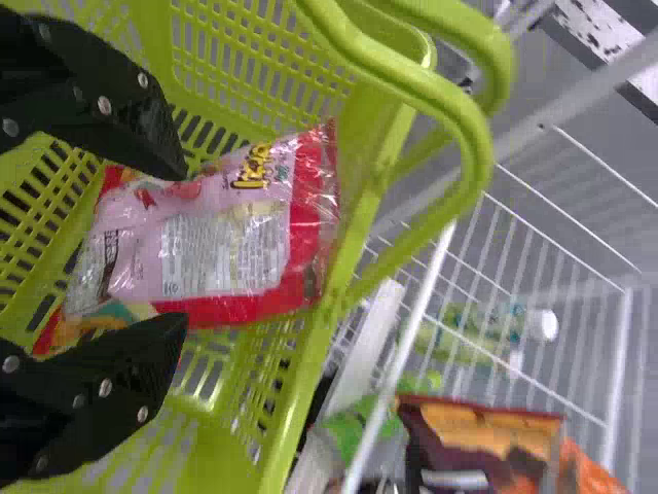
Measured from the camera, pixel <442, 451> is twenty-eight centimetres away.
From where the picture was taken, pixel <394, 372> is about thirty-four centimetres away.
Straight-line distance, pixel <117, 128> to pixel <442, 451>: twenty-seven centimetres.
